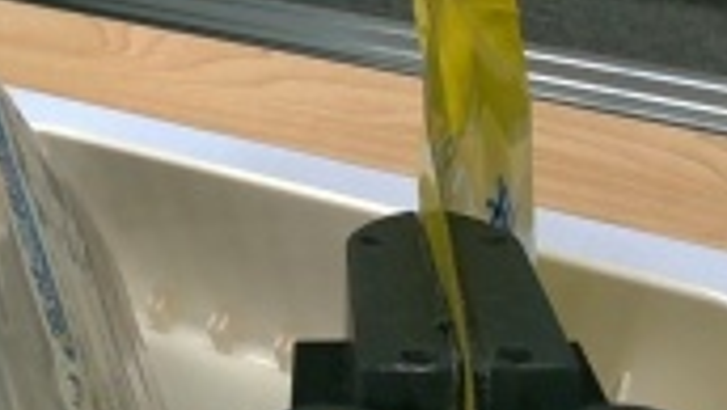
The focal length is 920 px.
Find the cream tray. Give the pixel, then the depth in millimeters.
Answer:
[686,336], 217 millimeters

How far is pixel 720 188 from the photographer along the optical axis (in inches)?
14.49

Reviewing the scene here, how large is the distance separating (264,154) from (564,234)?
0.13m

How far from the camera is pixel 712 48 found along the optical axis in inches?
47.65

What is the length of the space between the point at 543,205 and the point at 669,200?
0.162 feet

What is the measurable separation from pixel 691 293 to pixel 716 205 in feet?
0.54

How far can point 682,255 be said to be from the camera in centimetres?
32.7

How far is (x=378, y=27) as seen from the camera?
1304 millimetres

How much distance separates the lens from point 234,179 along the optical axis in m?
0.25

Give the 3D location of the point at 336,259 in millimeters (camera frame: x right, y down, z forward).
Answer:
(-8, 16, 258)

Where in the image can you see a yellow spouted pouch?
(475, 61)

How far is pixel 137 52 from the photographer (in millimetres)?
454

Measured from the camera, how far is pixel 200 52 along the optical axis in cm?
44.9

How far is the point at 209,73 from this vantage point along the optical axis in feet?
1.44

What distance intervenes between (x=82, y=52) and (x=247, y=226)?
0.24 m

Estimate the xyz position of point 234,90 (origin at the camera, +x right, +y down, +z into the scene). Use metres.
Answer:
(-0.060, -0.053, 0.430)
